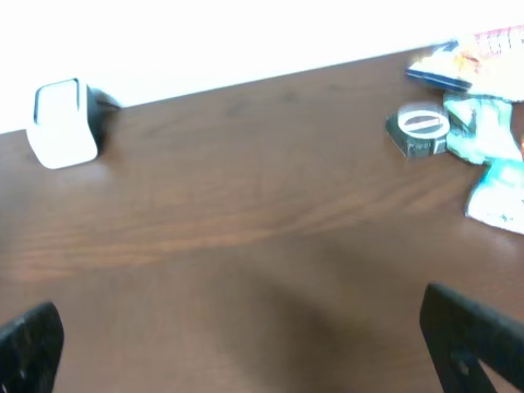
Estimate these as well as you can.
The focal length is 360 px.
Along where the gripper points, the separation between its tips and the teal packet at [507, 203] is 8.8 in.
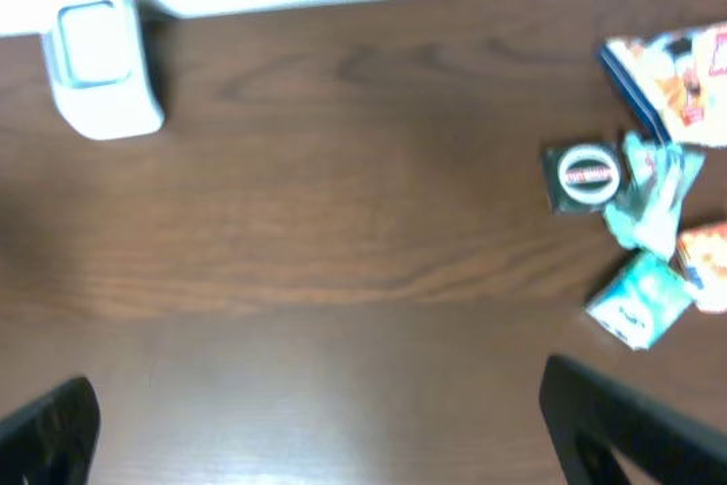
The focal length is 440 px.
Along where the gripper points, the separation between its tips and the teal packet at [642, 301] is 10.4 in.
